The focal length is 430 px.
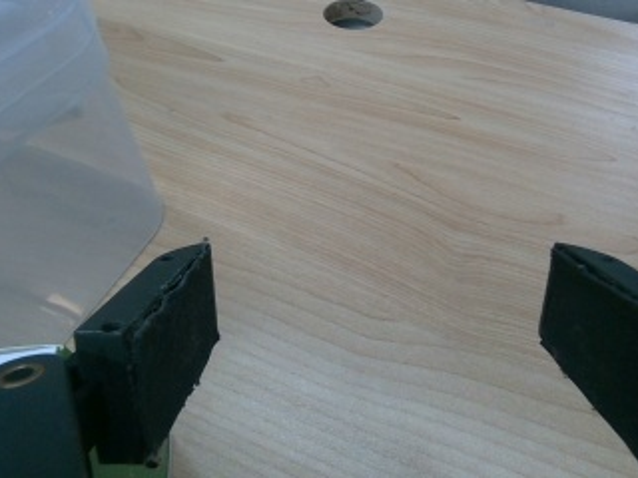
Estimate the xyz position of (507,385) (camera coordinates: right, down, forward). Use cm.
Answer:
(8.0, 6.2, 18.0)

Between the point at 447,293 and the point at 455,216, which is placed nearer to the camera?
the point at 447,293

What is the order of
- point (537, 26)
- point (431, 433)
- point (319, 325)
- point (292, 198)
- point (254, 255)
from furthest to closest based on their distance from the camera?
1. point (537, 26)
2. point (292, 198)
3. point (254, 255)
4. point (319, 325)
5. point (431, 433)

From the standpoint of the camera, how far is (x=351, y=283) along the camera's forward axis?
0.689ft

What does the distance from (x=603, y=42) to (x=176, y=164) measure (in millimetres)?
338

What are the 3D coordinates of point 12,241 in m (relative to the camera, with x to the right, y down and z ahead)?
(-0.111, 0.001, 0.161)

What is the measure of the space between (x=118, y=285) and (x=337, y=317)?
0.356 ft

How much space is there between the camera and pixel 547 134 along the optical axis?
271 mm

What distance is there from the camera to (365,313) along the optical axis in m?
0.200

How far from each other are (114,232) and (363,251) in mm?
121

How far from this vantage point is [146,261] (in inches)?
8.75

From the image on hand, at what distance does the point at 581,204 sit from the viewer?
23.6 centimetres

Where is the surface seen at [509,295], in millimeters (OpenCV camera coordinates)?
(92, 27, 204)

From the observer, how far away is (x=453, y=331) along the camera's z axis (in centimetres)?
19.4

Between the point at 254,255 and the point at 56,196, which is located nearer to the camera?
the point at 56,196

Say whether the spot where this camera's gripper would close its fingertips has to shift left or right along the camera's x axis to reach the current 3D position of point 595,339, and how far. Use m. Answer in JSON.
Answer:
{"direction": "right", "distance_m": 0.036}

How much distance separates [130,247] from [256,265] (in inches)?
2.52

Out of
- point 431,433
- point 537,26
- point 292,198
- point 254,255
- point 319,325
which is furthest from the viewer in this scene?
point 537,26

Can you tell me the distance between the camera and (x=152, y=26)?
0.352 m

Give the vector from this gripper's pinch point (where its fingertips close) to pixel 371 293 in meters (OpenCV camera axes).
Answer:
(0.011, 0.018, 0.095)

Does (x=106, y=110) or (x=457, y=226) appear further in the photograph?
(x=457, y=226)

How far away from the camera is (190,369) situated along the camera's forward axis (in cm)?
8.4

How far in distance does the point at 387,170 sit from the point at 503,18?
20.9 cm

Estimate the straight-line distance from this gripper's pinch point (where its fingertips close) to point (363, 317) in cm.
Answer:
9.2

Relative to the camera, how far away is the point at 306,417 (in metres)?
0.175

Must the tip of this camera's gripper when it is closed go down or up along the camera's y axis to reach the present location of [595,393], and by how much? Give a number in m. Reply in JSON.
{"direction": "down", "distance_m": 0.020}

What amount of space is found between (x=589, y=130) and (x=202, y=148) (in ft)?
0.812
